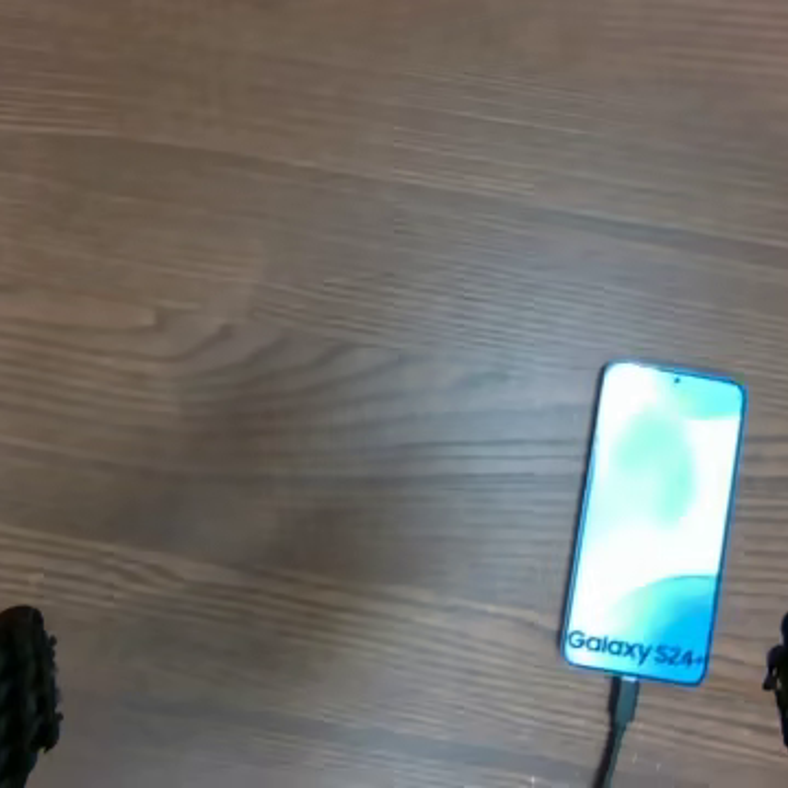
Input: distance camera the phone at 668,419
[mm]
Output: 366 mm
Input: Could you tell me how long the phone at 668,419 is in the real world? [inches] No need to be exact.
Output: 6 in
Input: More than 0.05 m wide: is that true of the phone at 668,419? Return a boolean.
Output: true
